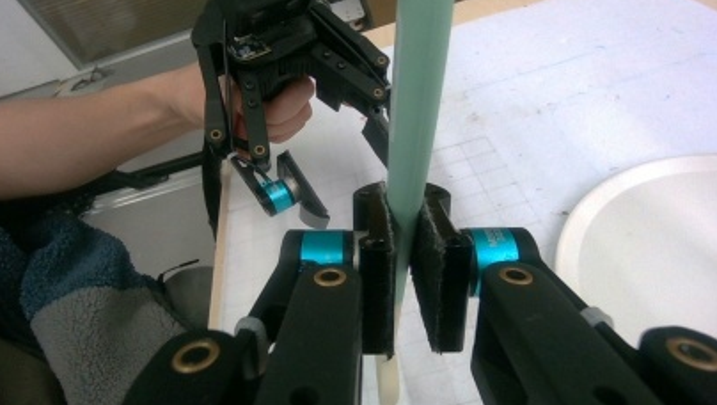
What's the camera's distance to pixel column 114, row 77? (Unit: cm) 226.7 cm
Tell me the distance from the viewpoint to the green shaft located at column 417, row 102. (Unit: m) 0.075 m
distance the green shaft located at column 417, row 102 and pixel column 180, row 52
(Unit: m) 2.581 m
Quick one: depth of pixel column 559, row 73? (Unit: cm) 36.6 cm
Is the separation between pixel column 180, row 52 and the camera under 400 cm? Yep
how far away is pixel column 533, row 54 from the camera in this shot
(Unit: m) 0.397 m
